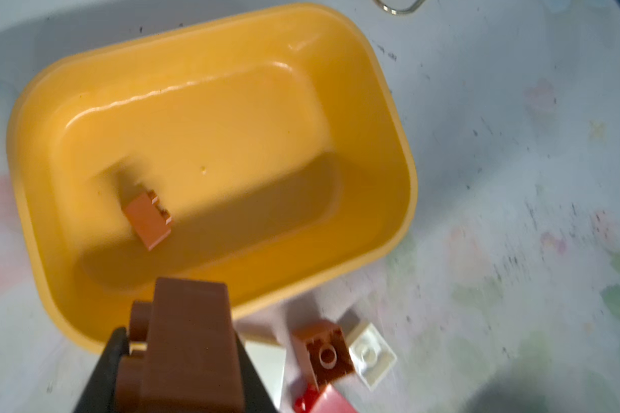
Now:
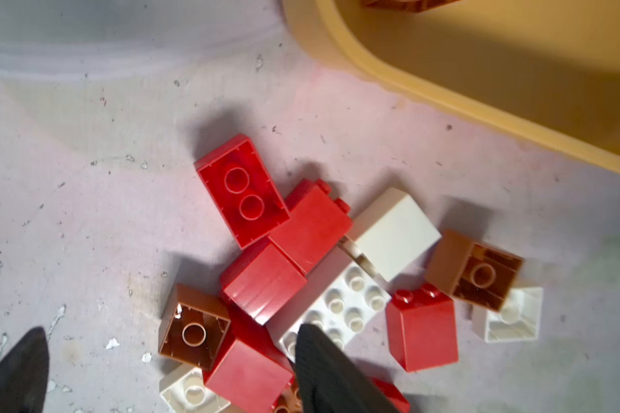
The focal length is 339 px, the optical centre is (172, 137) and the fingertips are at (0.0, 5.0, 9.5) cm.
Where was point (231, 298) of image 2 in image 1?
out of view
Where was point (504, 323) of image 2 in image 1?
[370, 366]
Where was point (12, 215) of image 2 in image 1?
out of view
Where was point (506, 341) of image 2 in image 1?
[385, 373]
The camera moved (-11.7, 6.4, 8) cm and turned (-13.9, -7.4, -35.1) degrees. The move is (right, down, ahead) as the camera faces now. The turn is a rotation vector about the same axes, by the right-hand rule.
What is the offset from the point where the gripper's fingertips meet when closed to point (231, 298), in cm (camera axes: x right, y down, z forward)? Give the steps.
Same point in image 1: out of view, so can't triangulate
Depth ~ 20.0 cm
Right of the camera ~ 3.5 cm
Down from the camera ~ 8.9 cm
Offset = (right, down, depth) - fingertips = (3.5, 8.9, 20.0) - (0.0, 5.0, 9.5) = (3.5, 3.9, 10.5) cm
Between the fingers? no
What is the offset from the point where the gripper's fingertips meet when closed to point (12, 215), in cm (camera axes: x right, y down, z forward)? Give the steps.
Same point in image 1: out of view, so can't triangulate
Depth ~ 20.0 cm
Right of the camera ~ -9.4 cm
Down from the camera ~ 4.3 cm
Offset = (right, down, depth) - fingertips = (-9.4, 4.3, 20.0) - (0.0, 5.0, 9.5) = (-9.4, -0.7, 10.5) cm
Between the fingers? no
